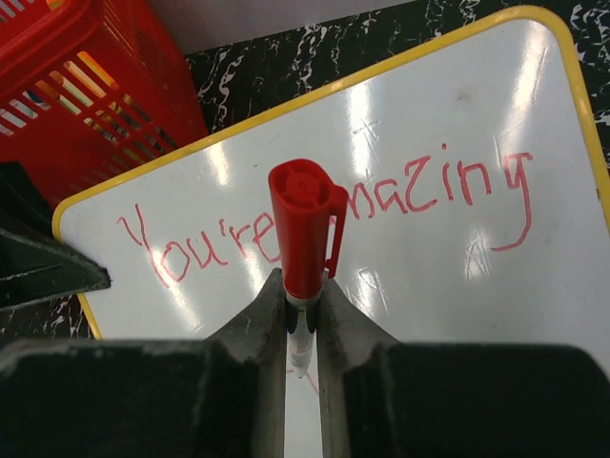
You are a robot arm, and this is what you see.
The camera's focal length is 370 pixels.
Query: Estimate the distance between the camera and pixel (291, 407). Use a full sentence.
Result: The distance between the lens and pixel (291, 407) is 254 mm.
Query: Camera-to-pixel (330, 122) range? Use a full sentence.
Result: The estimated depth of pixel (330, 122) from the camera is 215 mm.
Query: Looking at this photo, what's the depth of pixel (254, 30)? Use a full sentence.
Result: The distance from the camera to pixel (254, 30) is 580 mm.
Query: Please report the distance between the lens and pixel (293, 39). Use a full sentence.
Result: The camera sees pixel (293, 39) at a depth of 555 mm.
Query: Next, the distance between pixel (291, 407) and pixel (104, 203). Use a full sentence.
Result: Taking depth into account, pixel (291, 407) and pixel (104, 203) are 194 mm apart.
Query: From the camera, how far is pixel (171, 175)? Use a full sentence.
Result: Pixel (171, 175) lies at roughly 247 mm from the camera.
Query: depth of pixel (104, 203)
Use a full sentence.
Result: In camera coordinates, pixel (104, 203) has a depth of 265 mm.
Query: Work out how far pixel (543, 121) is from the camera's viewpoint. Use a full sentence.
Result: The picture puts pixel (543, 121) at a depth of 188 mm.
